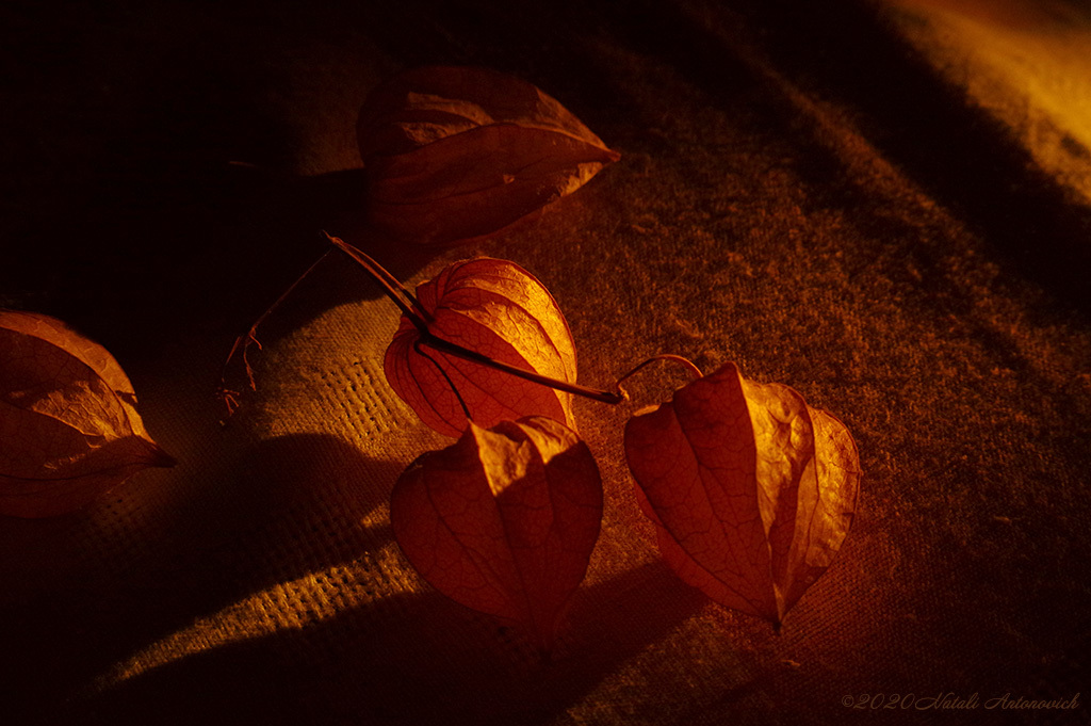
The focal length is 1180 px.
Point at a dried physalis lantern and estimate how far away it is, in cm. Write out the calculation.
Position in the image: (469, 154)
Edges: (364, 159), (616, 151)
Apparent span = sqrt((616 - 364)^2 + (159 - 151)^2) = 252 px
Actual span: about 5.4 cm
Distance = focal length * actual span / apparent span = 1180 * 5.4 / 252 = 25.3 cm
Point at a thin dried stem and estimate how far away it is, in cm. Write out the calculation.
Position in the image: (449, 347)
Edges: (326, 235), (617, 403)
Apparent span = sqrt((617 - 326)^2 + (403 - 235)^2) = 336 px
Actual span: about 6.0 cm
Distance = focal length * actual span / apparent span = 1180 * 6.0 / 336 = 21.1 cm
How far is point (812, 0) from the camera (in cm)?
31.8
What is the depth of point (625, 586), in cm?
22.9
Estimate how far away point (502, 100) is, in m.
0.257
